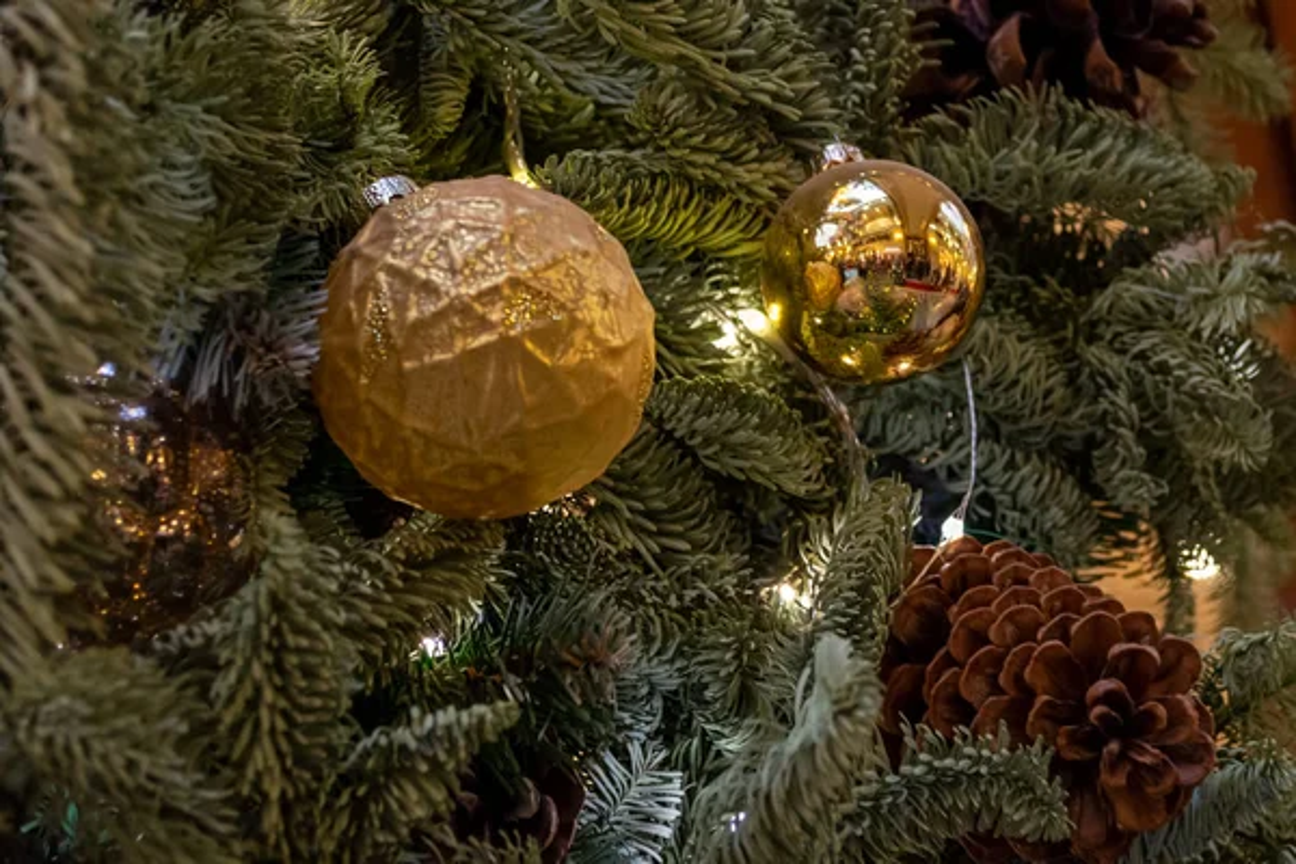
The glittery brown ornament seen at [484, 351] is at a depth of 53.3 cm.
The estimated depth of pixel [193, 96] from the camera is 51.0 cm.
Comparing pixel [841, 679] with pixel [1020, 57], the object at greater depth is pixel [1020, 57].
